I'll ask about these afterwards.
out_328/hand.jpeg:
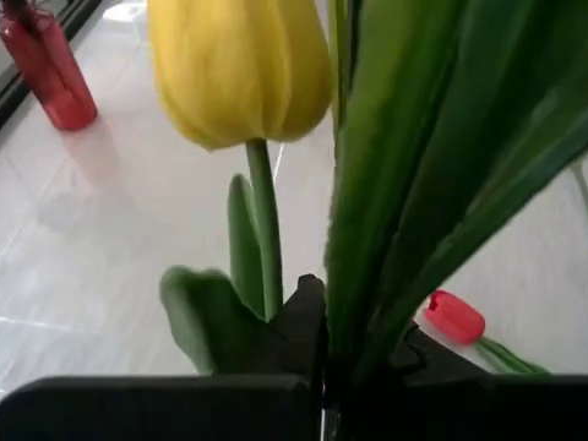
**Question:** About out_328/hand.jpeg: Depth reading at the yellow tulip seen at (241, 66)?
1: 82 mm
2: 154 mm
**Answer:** 1: 82 mm

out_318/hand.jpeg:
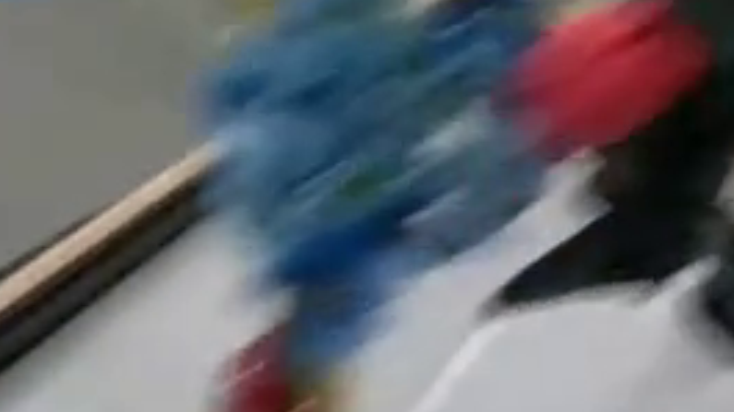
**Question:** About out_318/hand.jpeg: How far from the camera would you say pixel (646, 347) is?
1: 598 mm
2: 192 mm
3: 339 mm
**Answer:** 1: 598 mm

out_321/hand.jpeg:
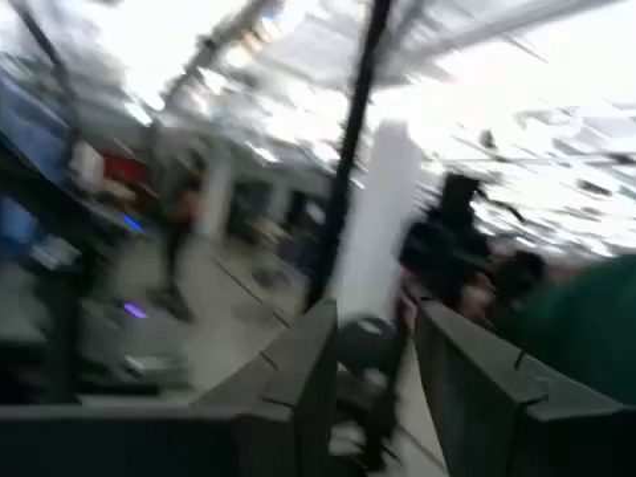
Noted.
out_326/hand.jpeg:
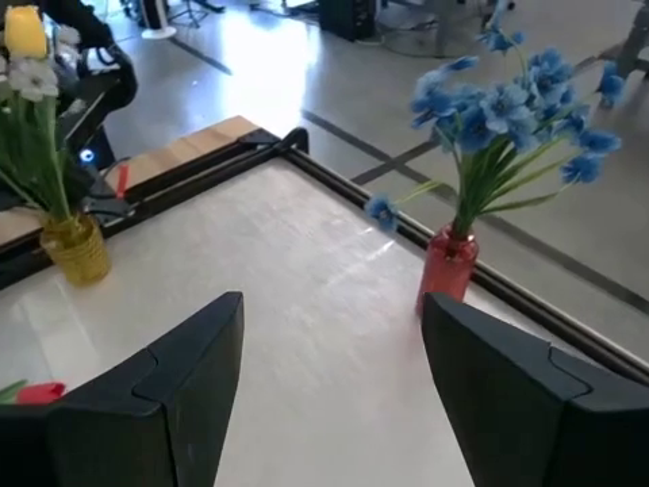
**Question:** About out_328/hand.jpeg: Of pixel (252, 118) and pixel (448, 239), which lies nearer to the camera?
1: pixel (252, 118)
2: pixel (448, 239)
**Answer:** 2: pixel (448, 239)

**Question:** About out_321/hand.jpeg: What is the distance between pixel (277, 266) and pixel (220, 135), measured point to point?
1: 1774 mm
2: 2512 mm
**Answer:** 1: 1774 mm

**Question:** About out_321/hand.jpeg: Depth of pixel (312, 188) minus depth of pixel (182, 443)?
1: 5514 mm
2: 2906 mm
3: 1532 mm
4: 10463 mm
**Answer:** 1: 5514 mm

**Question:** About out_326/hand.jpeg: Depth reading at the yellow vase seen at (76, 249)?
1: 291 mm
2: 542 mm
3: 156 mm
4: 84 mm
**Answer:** 2: 542 mm

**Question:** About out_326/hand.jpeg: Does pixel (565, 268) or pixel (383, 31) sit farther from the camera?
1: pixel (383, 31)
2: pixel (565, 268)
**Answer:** 1: pixel (383, 31)

